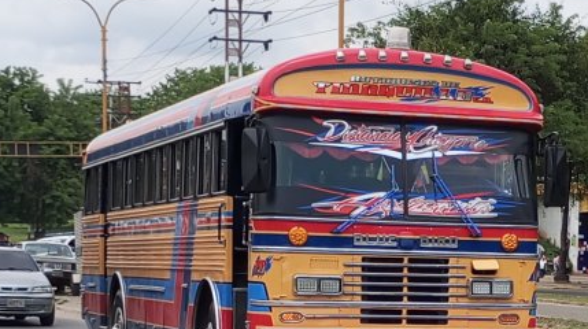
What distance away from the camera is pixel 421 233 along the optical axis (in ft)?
37.4

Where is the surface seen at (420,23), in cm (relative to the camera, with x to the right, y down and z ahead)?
(494, -550, 5060)

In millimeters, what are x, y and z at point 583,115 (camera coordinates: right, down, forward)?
(11439, -1927, 50868)

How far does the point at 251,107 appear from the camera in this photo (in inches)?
454

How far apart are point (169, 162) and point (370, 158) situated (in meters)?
3.71

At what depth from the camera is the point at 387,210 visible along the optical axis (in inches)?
448

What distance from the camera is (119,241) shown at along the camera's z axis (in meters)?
17.0

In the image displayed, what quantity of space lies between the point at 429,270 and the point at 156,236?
444cm

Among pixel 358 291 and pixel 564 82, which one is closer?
pixel 358 291

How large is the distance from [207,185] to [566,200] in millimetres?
3498

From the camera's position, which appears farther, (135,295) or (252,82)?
(135,295)

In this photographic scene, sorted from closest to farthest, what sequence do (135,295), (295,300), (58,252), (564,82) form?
1. (295,300)
2. (135,295)
3. (58,252)
4. (564,82)

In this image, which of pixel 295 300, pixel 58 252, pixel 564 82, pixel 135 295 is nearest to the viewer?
pixel 295 300

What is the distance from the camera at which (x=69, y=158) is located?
65593 millimetres

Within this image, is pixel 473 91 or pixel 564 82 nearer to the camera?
pixel 473 91

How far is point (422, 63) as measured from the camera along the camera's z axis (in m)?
11.9

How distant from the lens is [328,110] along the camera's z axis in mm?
11434

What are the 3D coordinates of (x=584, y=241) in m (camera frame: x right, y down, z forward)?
(15.33, 4.08, 67.74)

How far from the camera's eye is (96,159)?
61.6ft

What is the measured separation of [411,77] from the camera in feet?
38.8

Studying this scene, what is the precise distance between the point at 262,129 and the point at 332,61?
1060 mm

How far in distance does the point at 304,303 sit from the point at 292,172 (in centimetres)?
116

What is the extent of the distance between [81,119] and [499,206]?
190 ft
